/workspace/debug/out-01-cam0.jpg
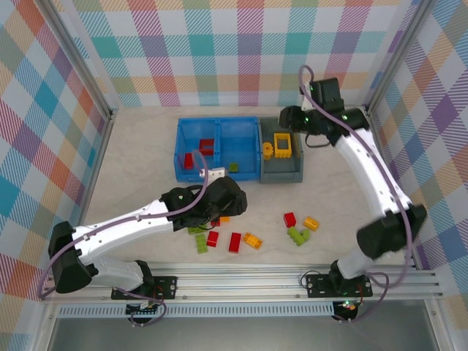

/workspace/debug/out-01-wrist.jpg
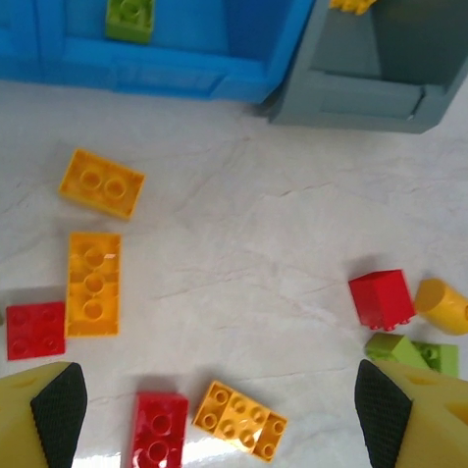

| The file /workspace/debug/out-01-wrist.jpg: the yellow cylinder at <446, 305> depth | 32.0 centimetres |
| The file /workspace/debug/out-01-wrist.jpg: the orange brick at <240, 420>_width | 3.1 centimetres |
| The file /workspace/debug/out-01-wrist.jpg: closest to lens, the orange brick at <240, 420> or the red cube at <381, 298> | the orange brick |
